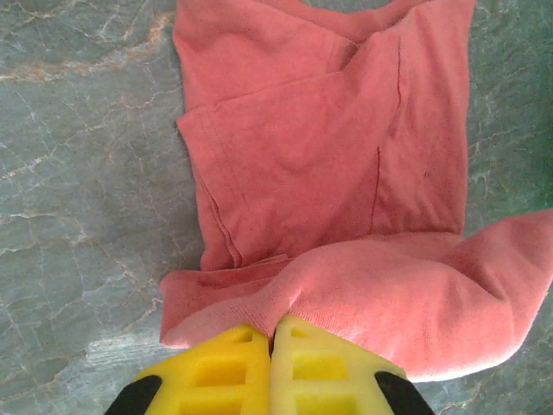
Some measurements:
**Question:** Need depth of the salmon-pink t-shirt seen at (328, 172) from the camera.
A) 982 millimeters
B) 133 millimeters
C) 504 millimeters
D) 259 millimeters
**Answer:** D

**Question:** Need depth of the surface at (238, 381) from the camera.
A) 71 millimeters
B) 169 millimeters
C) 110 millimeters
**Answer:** A

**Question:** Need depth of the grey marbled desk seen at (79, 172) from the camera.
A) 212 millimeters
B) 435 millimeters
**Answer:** A

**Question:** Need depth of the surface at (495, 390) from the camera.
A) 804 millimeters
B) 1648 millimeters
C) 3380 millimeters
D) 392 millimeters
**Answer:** D

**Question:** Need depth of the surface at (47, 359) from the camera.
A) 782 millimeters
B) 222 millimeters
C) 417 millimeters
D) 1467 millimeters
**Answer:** B

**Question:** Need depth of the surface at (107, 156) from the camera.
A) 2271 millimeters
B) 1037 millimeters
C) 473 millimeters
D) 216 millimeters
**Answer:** D

